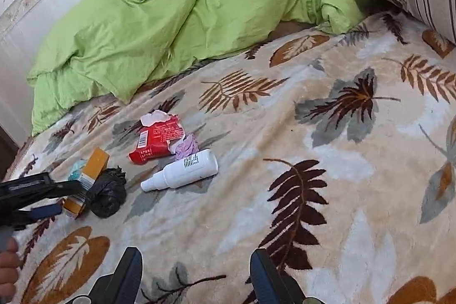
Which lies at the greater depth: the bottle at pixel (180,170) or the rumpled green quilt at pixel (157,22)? rumpled green quilt
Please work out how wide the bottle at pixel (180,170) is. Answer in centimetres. 3.0
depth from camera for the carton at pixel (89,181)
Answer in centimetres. 33.7
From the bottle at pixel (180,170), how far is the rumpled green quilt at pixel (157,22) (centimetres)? 46.3
